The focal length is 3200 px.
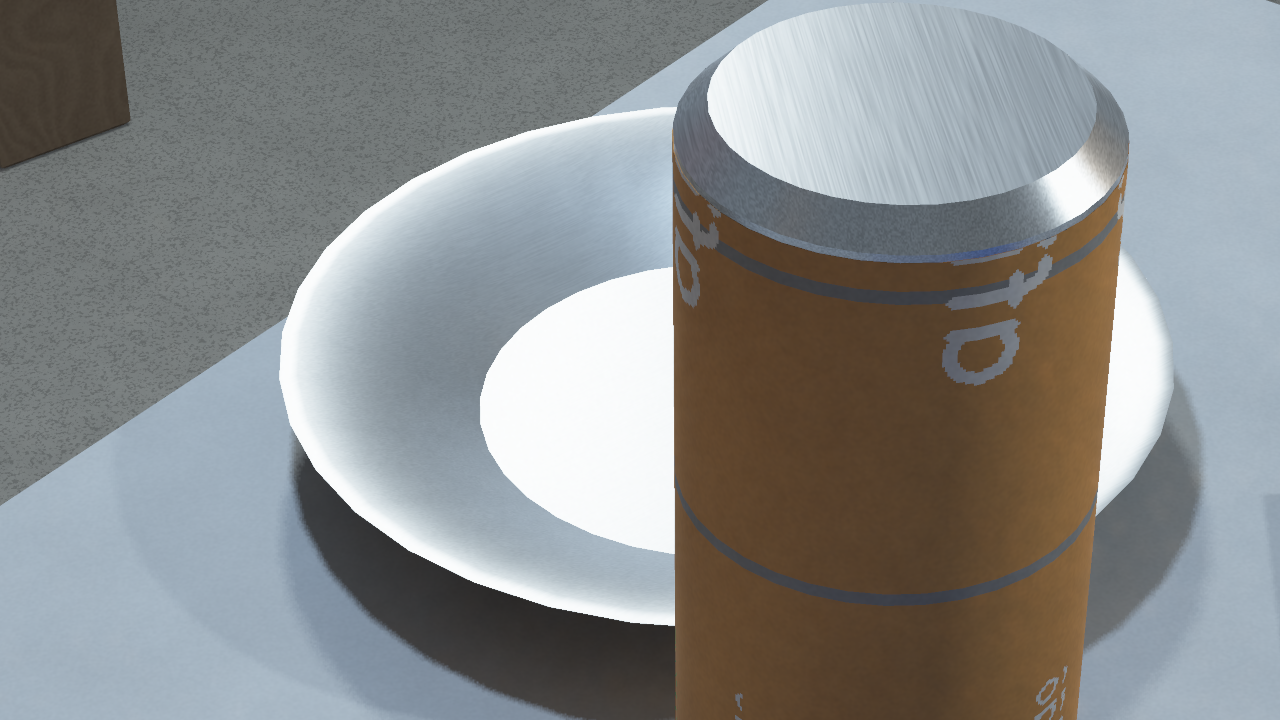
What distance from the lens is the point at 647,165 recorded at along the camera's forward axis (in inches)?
22.99

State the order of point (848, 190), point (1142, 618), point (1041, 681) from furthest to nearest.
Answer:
point (1142, 618)
point (1041, 681)
point (848, 190)

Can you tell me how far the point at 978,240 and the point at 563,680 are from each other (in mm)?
159

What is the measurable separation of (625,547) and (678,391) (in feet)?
0.402

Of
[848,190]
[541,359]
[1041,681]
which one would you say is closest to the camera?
[848,190]

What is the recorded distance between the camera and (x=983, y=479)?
1.220 feet

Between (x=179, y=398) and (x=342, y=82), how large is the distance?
175.3 centimetres

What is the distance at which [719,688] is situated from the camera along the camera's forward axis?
1.320 feet

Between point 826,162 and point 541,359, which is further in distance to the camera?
point 541,359

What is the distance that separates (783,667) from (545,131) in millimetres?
214

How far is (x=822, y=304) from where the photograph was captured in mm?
358

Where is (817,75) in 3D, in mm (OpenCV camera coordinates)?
(21, -33, 375)

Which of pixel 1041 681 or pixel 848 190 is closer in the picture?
pixel 848 190

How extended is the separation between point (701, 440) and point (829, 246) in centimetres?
4.0

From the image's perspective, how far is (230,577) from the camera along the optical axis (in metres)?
0.511

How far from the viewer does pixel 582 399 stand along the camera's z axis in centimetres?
54.2

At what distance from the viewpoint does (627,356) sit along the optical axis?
552mm

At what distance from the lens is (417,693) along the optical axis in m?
0.488

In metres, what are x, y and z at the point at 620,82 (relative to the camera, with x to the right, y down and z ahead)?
(-0.014, -0.198, 2.282)

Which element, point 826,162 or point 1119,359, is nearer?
point 826,162

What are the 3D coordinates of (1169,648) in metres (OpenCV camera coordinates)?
(0.082, 0.045, 0.495)

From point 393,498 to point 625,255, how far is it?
90mm

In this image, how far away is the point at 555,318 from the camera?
56.1cm
